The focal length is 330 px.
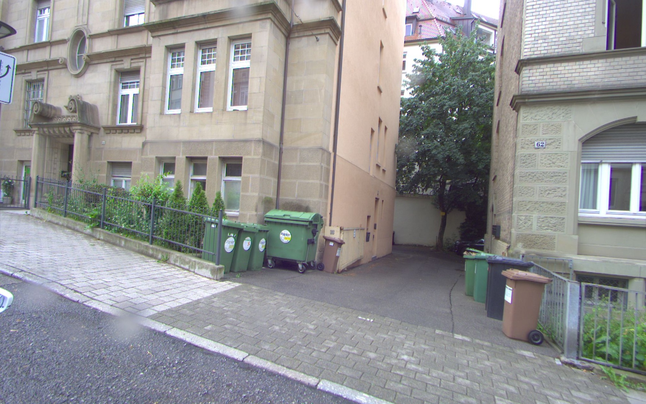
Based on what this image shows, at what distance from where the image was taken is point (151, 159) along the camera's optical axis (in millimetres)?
9693

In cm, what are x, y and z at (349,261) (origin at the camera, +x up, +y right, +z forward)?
(-154, 79, 1058)

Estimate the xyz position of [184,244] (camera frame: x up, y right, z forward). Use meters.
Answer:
(-0.68, -2.96, 7.05)

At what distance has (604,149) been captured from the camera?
697 cm

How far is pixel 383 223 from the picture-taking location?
17.2 metres

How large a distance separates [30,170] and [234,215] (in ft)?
36.3

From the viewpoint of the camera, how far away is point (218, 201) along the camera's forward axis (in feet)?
25.3

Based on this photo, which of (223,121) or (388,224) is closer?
(223,121)

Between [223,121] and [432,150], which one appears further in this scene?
[432,150]

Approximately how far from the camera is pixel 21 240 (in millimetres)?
6969

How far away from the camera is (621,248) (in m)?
6.69

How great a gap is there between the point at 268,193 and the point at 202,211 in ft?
7.12

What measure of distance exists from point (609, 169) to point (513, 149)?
2001 millimetres

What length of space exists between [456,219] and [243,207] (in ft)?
69.7

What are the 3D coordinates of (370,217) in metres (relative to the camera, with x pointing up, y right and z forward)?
(-0.27, 2.02, 14.63)

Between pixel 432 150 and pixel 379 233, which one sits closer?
pixel 379 233

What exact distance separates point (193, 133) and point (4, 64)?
3.92 m

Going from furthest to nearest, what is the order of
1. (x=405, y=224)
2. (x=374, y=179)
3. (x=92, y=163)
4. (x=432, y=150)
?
(x=405, y=224)
(x=432, y=150)
(x=374, y=179)
(x=92, y=163)

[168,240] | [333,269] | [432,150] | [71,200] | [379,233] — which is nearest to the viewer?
[168,240]

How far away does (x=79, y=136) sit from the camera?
11.5 metres

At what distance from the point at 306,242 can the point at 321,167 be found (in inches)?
84.0

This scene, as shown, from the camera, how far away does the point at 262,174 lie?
8.49 meters

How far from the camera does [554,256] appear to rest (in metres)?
7.00
